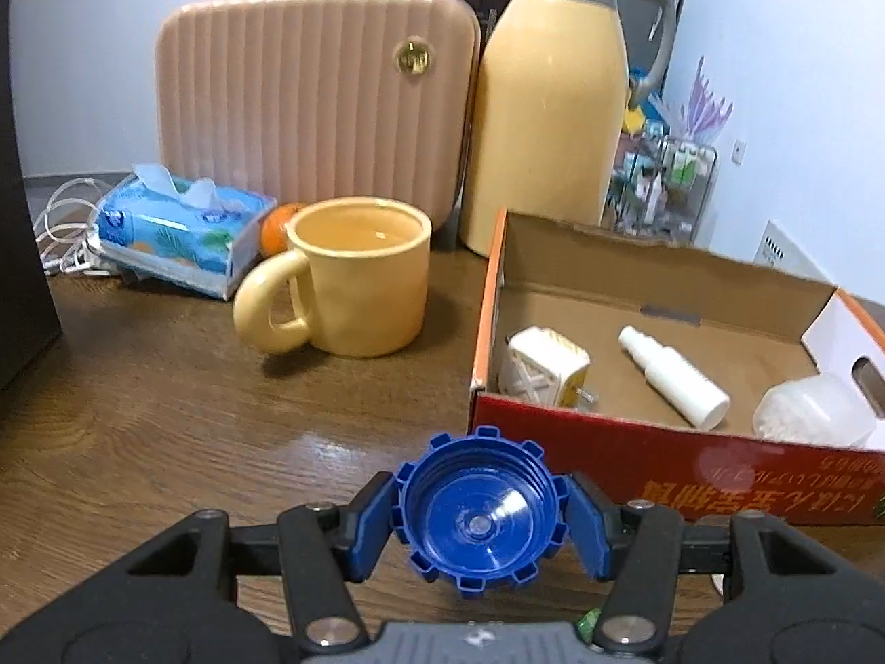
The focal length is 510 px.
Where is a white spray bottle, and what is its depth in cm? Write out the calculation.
Pixel: (673, 374)
Edge pixels: (657, 391), (686, 358)
Apparent span = sqrt((686 - 657)^2 + (391 - 358)^2) = 44 px
Physical span ≈ 3.0 cm
Depth = focal length * physical span / apparent span = 510 * 3.0 / 44 = 34.8 cm
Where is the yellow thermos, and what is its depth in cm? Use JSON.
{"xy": [553, 103], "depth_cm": 38.2}
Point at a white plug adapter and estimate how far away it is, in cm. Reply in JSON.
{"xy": [545, 366], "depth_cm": 27.9}
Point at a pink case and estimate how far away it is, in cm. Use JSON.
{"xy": [308, 103], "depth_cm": 37.8}
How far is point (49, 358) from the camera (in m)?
0.278
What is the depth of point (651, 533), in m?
0.094
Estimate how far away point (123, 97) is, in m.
2.189
